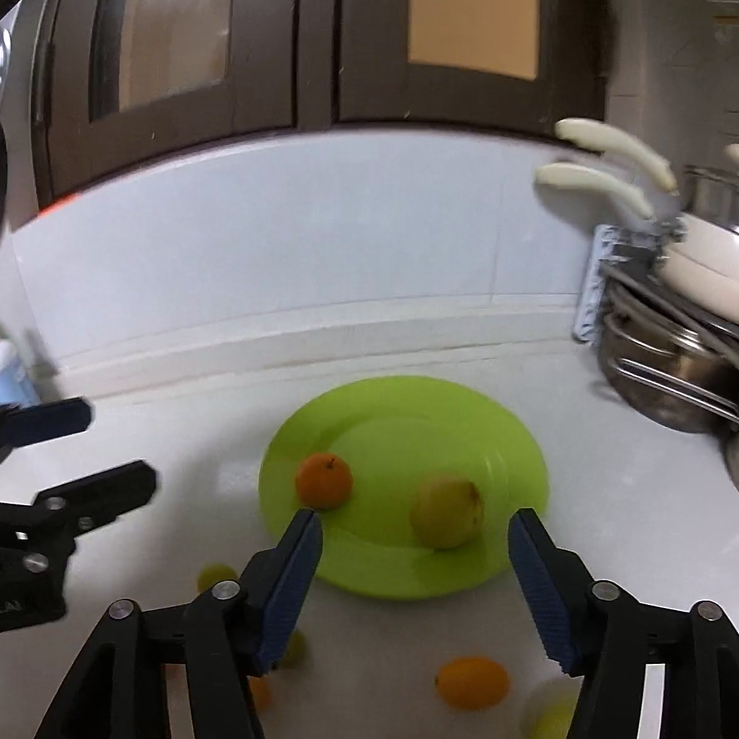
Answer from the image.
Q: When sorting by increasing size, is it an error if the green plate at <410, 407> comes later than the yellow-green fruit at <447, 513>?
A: no
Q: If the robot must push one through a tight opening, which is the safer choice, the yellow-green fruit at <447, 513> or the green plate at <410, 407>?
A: the yellow-green fruit
